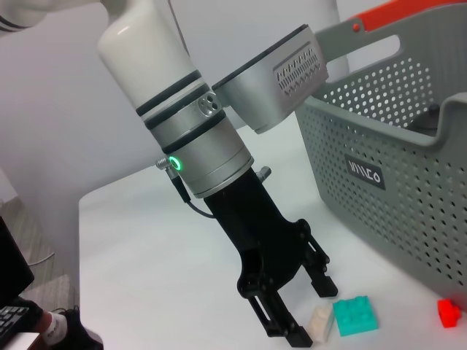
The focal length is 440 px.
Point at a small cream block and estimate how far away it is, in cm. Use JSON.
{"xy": [319, 323], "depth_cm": 38.7}
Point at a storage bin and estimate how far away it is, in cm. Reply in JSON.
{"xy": [409, 168], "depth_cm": 32.4}
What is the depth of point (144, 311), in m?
0.49
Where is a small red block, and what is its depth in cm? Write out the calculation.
Pixel: (449, 312)
Edge pixels: (447, 298), (452, 326)
Size in the image = √((452 − 447)² + (326 − 298)²) = 28 px
Physical size ≈ 2.2 cm
Depth = focal length × physical size / size in the image = 440 × 2.2 / 28 = 34.6 cm
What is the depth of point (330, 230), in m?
0.51
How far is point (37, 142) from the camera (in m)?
0.81
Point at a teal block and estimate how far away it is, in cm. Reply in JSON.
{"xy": [355, 315], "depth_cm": 38.0}
